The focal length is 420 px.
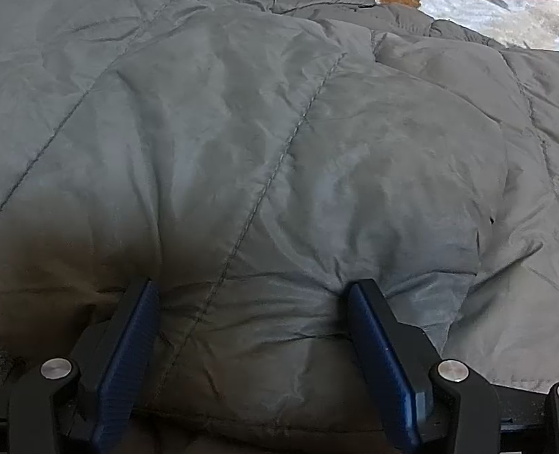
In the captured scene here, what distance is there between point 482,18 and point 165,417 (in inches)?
15.77

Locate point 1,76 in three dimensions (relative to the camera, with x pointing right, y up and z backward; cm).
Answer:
(-9.5, 4.9, -11.5)

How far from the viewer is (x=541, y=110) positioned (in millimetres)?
161

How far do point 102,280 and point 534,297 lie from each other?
0.447ft

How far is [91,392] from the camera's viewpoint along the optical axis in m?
0.070

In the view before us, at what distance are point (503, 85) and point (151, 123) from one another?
15.7cm

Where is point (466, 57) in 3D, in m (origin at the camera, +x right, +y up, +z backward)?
(0.093, 0.080, -0.181)

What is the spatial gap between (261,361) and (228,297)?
0.020 metres

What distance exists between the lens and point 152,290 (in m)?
0.108

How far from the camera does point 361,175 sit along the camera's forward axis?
4.59 inches

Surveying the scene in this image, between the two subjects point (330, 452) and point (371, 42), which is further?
point (371, 42)

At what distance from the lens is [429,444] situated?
0.067 meters

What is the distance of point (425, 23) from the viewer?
0.243m

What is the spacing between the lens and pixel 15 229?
103 millimetres

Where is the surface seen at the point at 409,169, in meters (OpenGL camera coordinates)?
(0.038, 0.016, -0.117)

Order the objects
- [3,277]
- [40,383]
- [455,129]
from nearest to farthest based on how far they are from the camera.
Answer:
[40,383]
[3,277]
[455,129]

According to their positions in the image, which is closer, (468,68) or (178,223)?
(178,223)

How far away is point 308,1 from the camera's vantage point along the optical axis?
0.232 m

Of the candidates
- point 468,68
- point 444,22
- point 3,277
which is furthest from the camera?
point 444,22

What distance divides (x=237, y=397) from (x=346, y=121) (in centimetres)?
8.6

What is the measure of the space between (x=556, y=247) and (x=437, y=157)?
6.1 centimetres

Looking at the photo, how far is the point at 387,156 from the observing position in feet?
0.390

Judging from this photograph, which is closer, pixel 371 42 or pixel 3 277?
pixel 3 277
